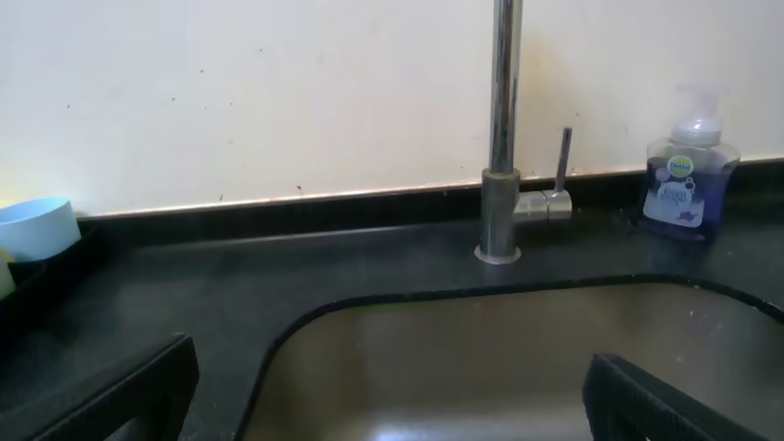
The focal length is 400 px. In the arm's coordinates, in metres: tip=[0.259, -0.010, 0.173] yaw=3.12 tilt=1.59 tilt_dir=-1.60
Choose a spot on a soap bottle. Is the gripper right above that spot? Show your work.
Soap bottle: pixel (692, 161)
Spot straight below the gripper: below the picture
Gap right in the picture ≈ 0.286 m
Gap up in the picture ≈ 0.313 m
Picture right, in the arm's axes = (cos(yaw), sin(yaw)) = (cos(3.12), sin(3.12)) = (-1.000, 0.022)
Picture up, in the arm's axes = (-sin(yaw), cos(yaw)) = (-0.022, -1.000)
Move = gap right · picture right + gap up · picture up = 0.286 · (-1.000, 0.022) + 0.313 · (-0.022, -1.000) = (-0.293, -0.307) m
New position = tip + move = (0.259, -0.010) + (-0.293, -0.307) = (-0.034, -0.317) m
Length of the move = √((-0.293)² + (-0.307)²) = 0.424 m
Lined up (within 0.02 m)? 0.424 ≥ 0.02, so no
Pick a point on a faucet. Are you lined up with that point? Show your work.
Faucet: pixel (512, 207)
Spot straight below the gripper: below the picture
Gap right in the picture ≈ 0.102 m
Gap up in the picture ≈ 0.283 m
Picture right, in the arm's axes = (cos(yaw), sin(yaw)) = (cos(3.12), sin(3.12)) = (-1.000, 0.022)
Picture up, in the arm's axes = (-sin(yaw), cos(yaw)) = (-0.022, -1.000)
Move = gap right · picture right + gap up · picture up = 0.102 · (-1.000, 0.022) + 0.283 · (-0.022, -1.000) = (-0.108, -0.281) m
New position = tip + move = (0.259, -0.010) + (-0.108, -0.281) = (0.151, -0.291) m
Length of the move = √((-0.108)² + (-0.281)²) = 0.301 m
Lined up (within 0.02 m)? 0.301 ≥ 0.02, so no
